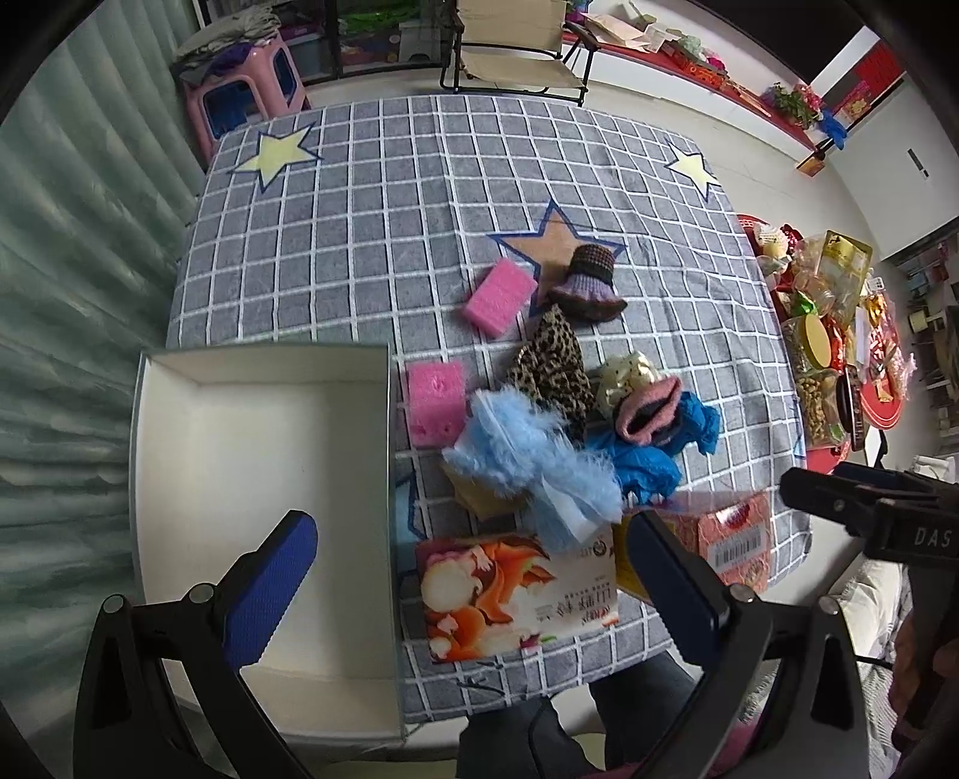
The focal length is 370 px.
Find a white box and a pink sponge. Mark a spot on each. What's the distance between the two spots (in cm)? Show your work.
White box: at (244, 434), depth ≈ 28.4 cm
Pink sponge: at (507, 287), depth ≈ 32.2 cm
Offset across the image ≈ 27.0 cm
Depth offset = 32.2 − 28.4 = 3.8 cm
Total distance = √(offset across the image² + depth offset²) = √(27.0² + 3.8²) = 27.3 cm
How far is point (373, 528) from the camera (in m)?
0.288
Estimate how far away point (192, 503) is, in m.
0.260
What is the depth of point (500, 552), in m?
0.242
